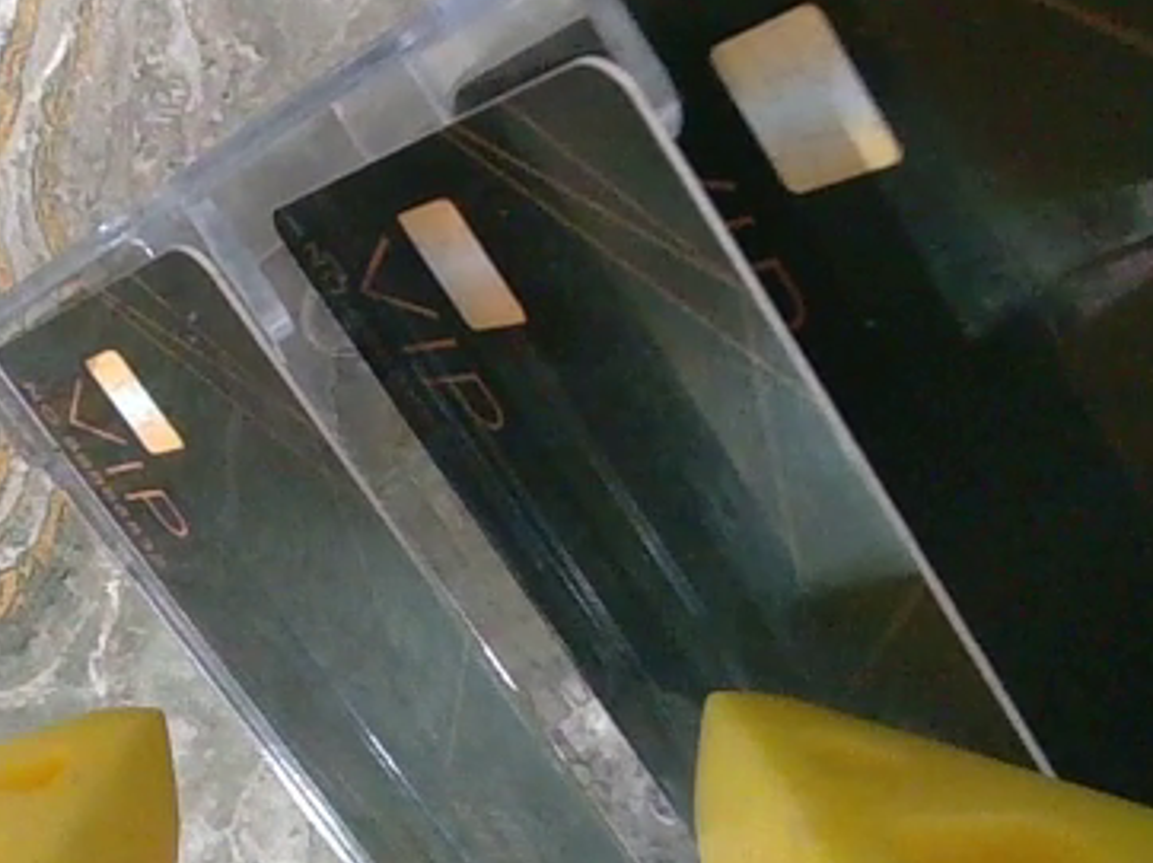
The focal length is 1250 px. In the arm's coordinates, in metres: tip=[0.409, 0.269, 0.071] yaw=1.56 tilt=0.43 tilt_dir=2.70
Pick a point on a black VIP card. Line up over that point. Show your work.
Black VIP card: at (262, 571)
Going straight down, the gripper lands at: (413, 704)
Offset right in the image ≈ -0.012 m
Offset up in the image ≈ 0.009 m
Image right, in the arm's axes = (cos(yaw), sin(yaw)) = (cos(1.56), sin(1.56)) = (0.011, 1.000)
Image up, in the arm's axes = (-sin(yaw), cos(yaw)) = (-1.000, 0.011)
Move = offset right × image right + offset up × image up = -0.012 × (0.011, 1.000) + 0.009 × (-1.000, 0.011) = (-0.009, -0.012) m
Goal = tip + move = (0.409, 0.269) + (-0.009, -0.012) = (0.400, 0.257) m
Distance to move = √((-0.009)² + (-0.012)²) = 0.015 m
Lined up already (within 0.02 m)? 0.015 < 0.02, so yes
